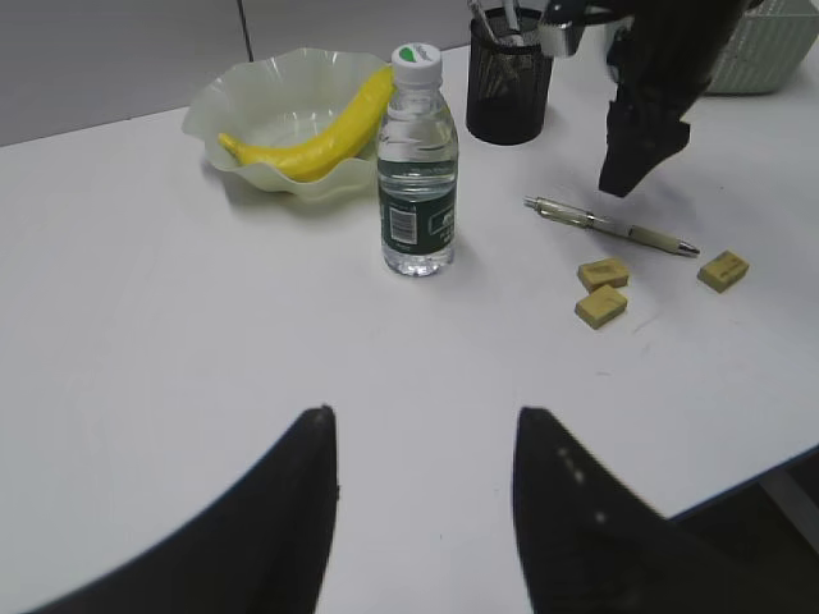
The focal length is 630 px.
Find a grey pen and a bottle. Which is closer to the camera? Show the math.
Grey pen: pixel (550, 210), depth ≈ 54.0 cm
Bottle: pixel (416, 137), depth ≈ 41.0 cm
Comparison: 41.0 < 54.0
Closer: bottle
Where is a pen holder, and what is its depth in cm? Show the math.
Position in the image: (509, 76)
Opposite edges: (469, 74), (550, 78)
Span in pixels = √((550 - 469)² + (78 - 74)²) = 81 px
Real span ≈ 7.4 cm
Depth = focal length · real span / span in pixels = 630 · 7.4 / 81 = 57.6 cm
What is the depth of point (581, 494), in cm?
8.6
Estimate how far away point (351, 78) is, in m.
0.64
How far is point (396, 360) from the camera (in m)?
0.44
